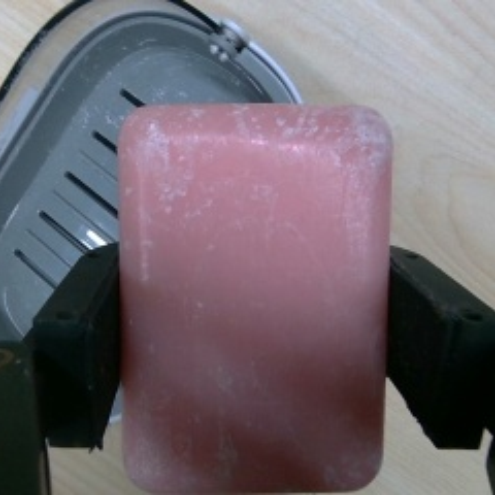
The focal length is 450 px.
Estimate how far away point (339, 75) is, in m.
0.17
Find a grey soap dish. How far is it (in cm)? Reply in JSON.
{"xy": [120, 56], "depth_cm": 14.3}
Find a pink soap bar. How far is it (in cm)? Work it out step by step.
Pixel: (254, 180)
Edge pixels: (122, 299), (386, 299)
Size in pixels = 386 - 122 = 264 px
Real size ≈ 5.0 cm
Distance from the camera = focal length × real size / size in pixels = 450 × 5.0 / 264 = 8.5 cm
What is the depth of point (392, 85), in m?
0.17
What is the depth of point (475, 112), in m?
0.17
